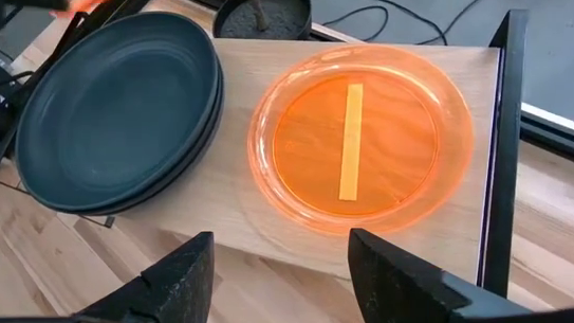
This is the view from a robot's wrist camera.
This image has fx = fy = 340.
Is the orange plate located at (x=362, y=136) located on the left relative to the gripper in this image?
nope
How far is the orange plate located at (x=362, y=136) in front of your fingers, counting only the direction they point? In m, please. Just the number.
0.162
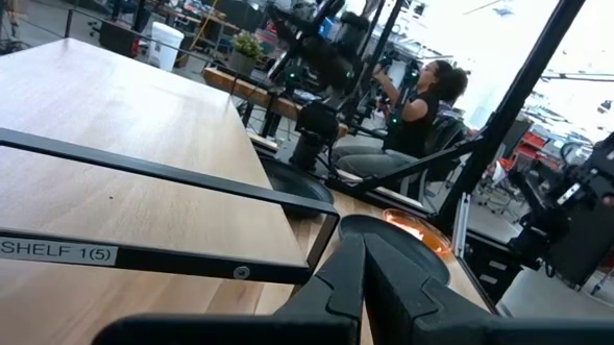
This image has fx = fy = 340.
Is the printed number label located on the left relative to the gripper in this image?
yep
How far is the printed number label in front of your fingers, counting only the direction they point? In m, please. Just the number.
0.009
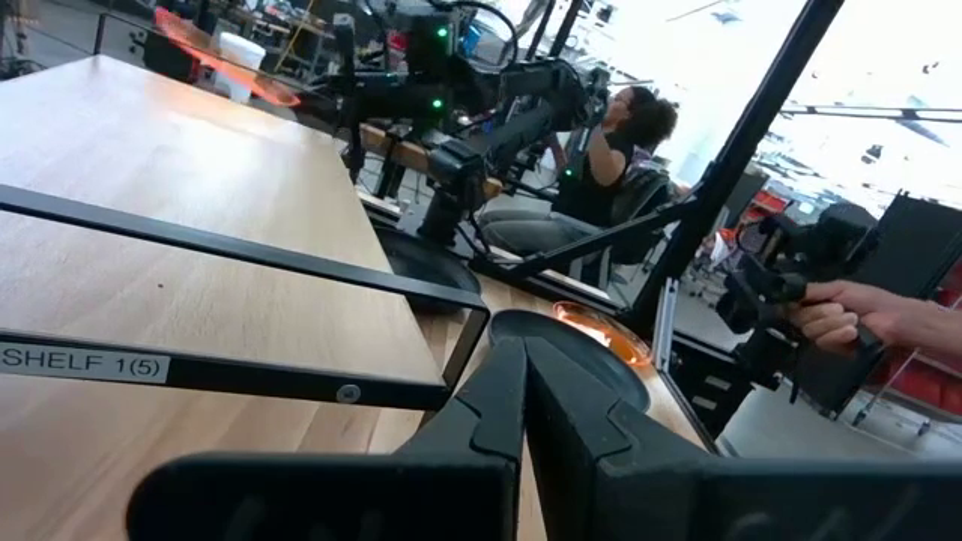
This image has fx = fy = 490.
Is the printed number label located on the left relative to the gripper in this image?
yep
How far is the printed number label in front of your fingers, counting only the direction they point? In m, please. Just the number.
0.008
